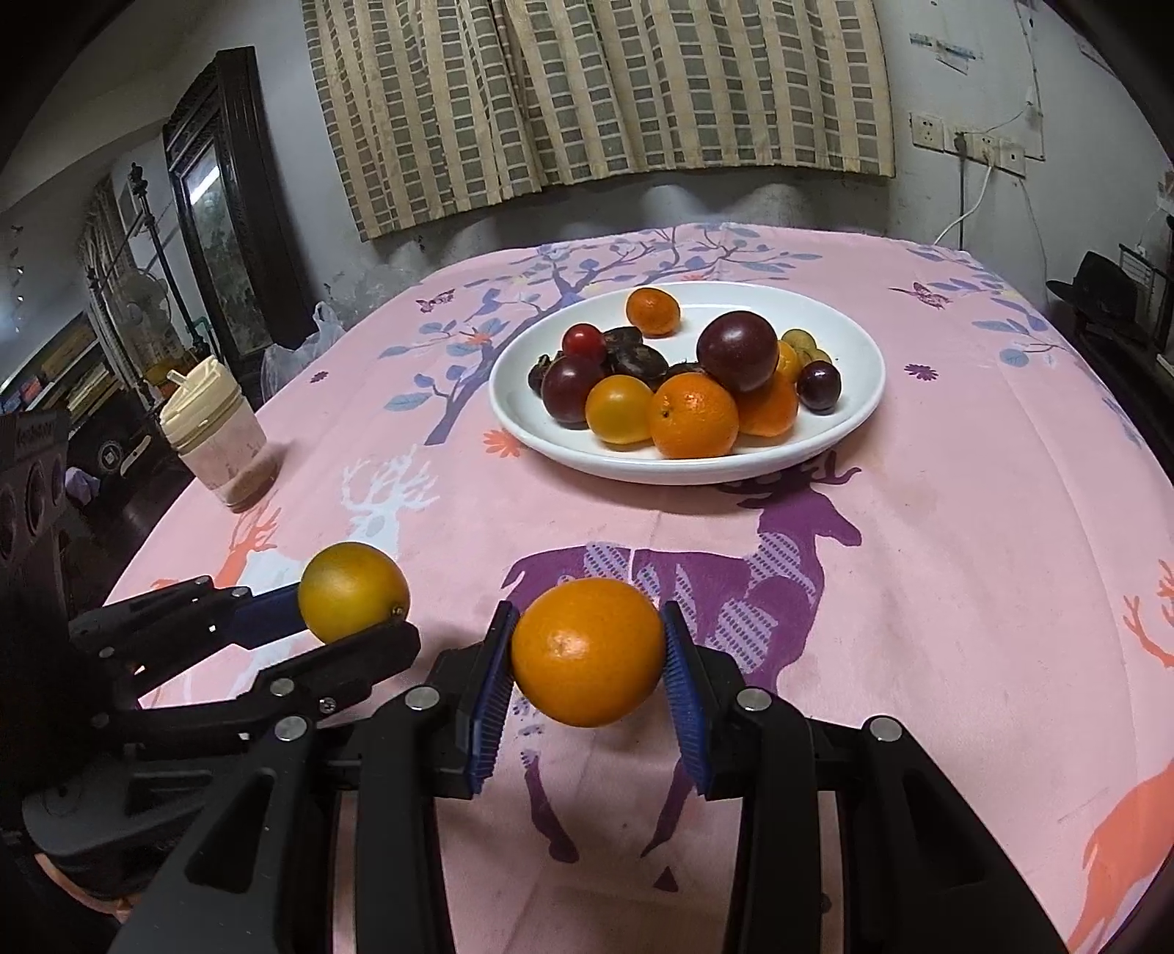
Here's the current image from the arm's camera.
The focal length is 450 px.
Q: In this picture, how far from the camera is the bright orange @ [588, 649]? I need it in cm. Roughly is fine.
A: About 9 cm.
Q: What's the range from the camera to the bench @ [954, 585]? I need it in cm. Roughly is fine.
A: About 15 cm.
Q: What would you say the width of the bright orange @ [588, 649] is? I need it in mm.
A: About 36 mm.
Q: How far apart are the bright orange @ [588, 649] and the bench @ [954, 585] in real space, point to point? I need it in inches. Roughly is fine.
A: About 7 in.
